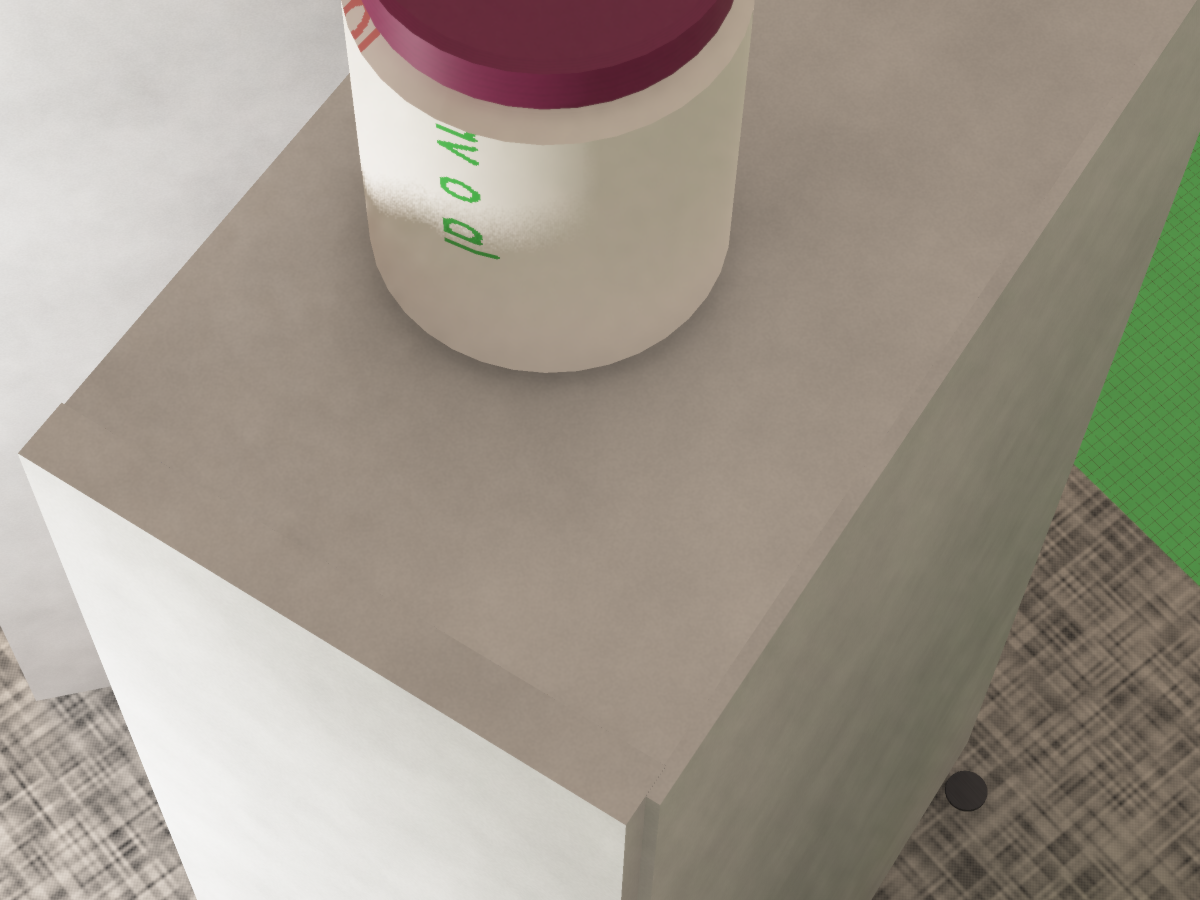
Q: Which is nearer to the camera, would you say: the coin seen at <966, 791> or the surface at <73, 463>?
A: the surface at <73, 463>
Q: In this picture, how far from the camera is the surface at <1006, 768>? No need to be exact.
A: 121cm
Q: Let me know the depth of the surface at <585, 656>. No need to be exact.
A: 53cm
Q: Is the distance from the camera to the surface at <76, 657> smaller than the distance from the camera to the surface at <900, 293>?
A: nope
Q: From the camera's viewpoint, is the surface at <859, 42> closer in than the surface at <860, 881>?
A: yep
